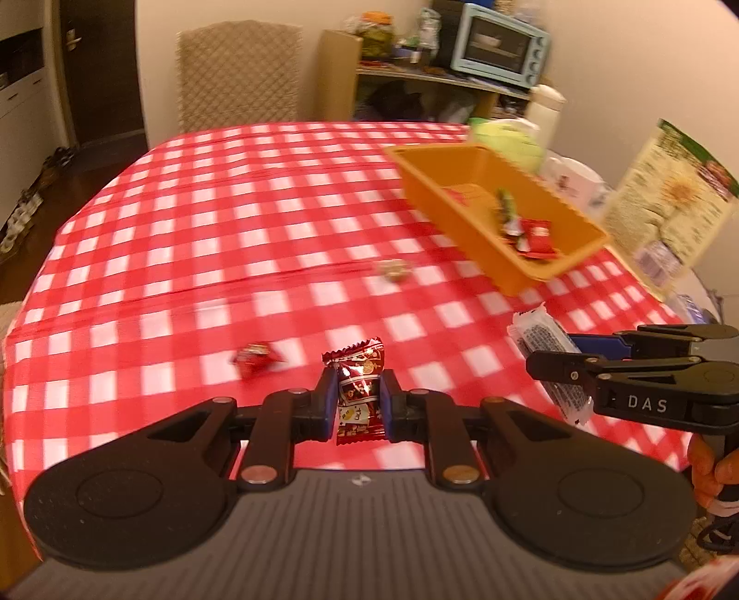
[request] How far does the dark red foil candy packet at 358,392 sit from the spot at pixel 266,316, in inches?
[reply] 7.1 in.
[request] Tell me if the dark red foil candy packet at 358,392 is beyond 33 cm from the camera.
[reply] No.
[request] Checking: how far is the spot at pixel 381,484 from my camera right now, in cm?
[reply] 5.8 cm.
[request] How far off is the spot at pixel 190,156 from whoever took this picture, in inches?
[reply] 19.8 in.
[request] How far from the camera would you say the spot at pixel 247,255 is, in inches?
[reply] 13.9 in.
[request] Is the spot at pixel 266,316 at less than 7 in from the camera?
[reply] No.
